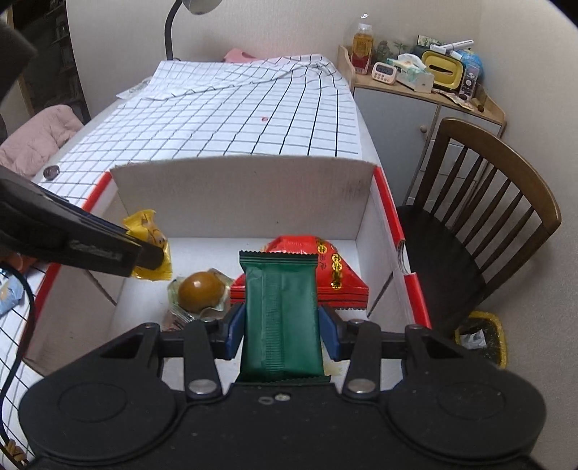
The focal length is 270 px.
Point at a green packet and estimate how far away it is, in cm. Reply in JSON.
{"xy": [281, 343], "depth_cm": 11.9}
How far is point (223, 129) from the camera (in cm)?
49.7
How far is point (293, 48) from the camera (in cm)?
85.0
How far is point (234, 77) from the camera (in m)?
0.727
